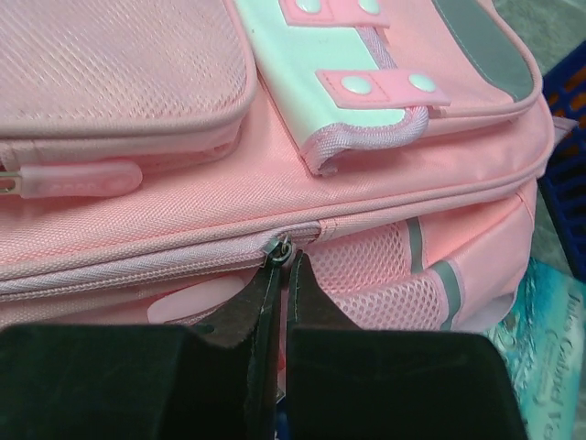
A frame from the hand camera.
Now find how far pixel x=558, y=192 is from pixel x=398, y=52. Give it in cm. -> Close to 21.7 centimeters.
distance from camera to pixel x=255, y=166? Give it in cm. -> Estimated at 13.1 centimeters.
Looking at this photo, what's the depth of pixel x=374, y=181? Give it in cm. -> Its depth is about 14.2 centimeters.
